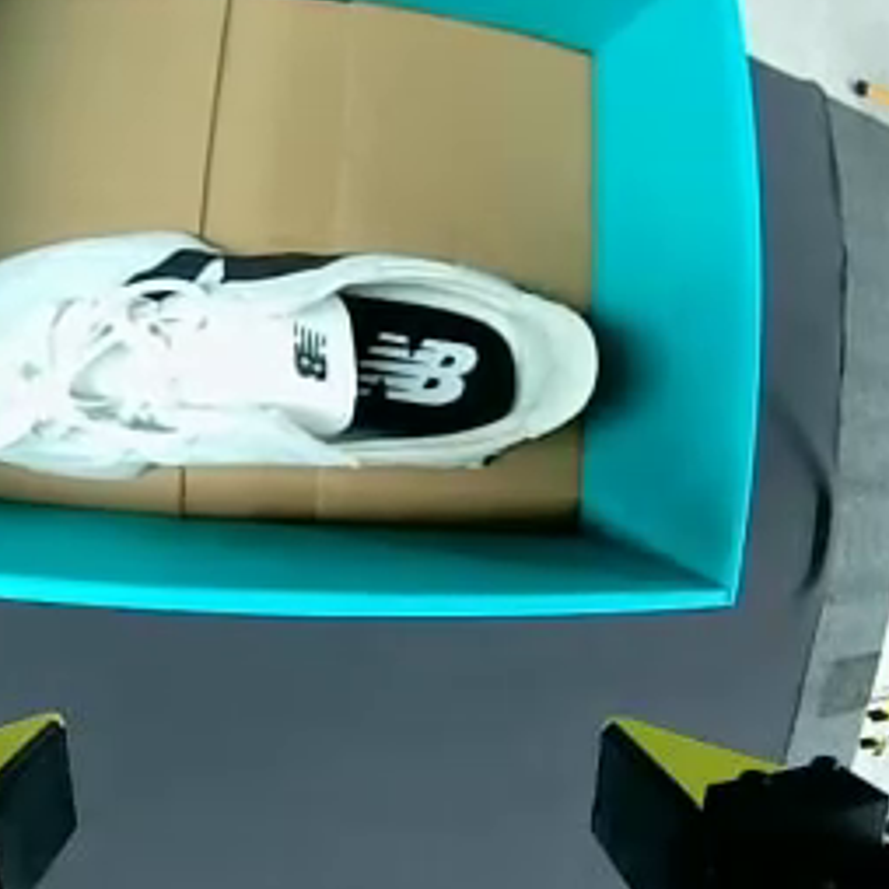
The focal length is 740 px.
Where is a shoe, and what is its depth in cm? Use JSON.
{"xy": [110, 355], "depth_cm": 26.5}
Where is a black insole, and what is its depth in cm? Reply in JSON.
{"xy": [435, 369], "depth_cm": 31.8}
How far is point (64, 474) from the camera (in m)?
0.344
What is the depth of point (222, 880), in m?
0.384
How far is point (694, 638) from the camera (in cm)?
41.7
